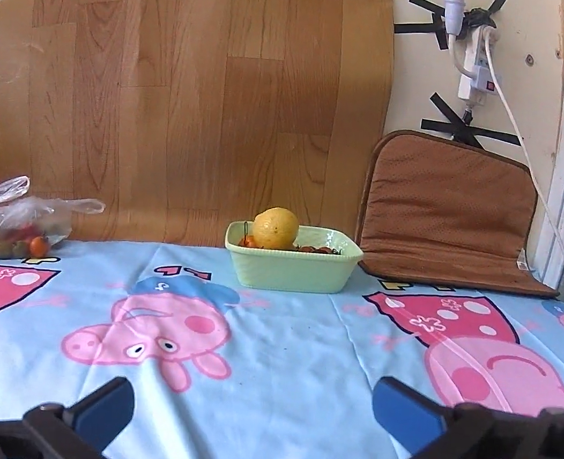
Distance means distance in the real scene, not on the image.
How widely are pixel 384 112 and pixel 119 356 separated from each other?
54.8 cm

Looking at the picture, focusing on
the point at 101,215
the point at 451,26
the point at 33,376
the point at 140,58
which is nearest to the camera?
the point at 33,376

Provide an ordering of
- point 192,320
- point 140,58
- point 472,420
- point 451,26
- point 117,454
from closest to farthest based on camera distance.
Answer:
point 472,420, point 117,454, point 192,320, point 451,26, point 140,58

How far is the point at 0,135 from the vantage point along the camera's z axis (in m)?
0.60

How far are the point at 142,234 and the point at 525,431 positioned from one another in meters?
0.66

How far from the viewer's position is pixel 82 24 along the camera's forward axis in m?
0.56

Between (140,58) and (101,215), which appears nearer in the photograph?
(140,58)

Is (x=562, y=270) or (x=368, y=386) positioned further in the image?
(x=562, y=270)

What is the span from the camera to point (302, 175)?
68.1 cm

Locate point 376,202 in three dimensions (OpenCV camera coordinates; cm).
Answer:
(16.5, -4.9, 68.8)

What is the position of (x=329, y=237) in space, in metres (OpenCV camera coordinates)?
(0.074, 0.012, 0.622)

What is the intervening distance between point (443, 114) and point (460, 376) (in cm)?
50.2

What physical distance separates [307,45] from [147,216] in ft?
1.30

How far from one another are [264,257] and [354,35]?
0.41 m

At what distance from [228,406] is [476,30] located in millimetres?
698

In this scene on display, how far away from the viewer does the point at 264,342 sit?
0.36 m

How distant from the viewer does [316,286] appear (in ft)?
1.60

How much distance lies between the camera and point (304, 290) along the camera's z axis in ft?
1.61

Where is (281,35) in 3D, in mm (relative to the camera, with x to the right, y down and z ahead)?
(2, -318, 598)

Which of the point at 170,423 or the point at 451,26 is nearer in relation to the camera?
the point at 170,423

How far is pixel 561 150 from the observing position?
2.249ft

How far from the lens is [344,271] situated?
1.599 ft

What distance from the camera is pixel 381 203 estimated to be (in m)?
0.69
